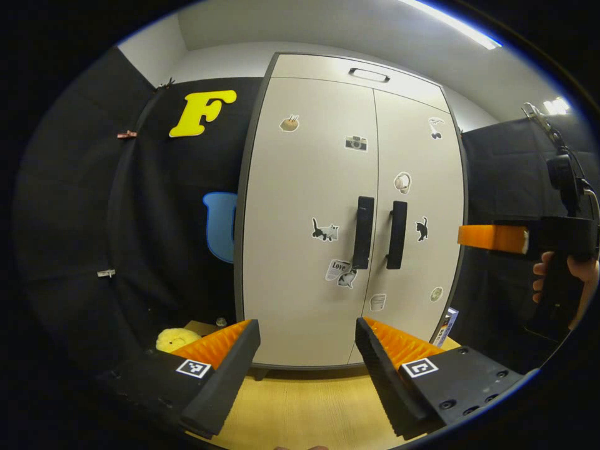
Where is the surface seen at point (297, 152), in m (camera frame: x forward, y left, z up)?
(0.361, 0.006, 0.157)

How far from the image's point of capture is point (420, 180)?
1.210ft

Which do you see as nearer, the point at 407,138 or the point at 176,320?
the point at 407,138

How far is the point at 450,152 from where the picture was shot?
1.206 feet

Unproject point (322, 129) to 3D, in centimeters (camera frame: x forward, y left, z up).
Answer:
(36.1, -4.5, 22.1)

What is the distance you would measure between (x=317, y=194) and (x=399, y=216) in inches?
6.29

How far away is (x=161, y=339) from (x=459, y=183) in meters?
0.995

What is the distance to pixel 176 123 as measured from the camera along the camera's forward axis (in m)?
0.665

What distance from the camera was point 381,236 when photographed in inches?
14.57

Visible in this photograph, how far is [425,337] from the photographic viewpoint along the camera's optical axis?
382 millimetres

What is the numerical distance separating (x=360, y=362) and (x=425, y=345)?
17.85 inches

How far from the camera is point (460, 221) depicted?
373 millimetres

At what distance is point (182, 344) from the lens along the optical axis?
1.445 ft

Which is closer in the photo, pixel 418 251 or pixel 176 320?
pixel 418 251

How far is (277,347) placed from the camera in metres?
0.381

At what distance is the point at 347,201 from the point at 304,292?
0.715ft

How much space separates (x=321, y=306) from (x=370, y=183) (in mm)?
298

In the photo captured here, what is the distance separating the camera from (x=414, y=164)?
0.368m

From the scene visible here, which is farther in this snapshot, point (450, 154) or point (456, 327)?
point (456, 327)

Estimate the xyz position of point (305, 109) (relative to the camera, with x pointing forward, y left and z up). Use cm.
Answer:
(35.8, -0.9, 27.9)

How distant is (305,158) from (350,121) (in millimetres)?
142
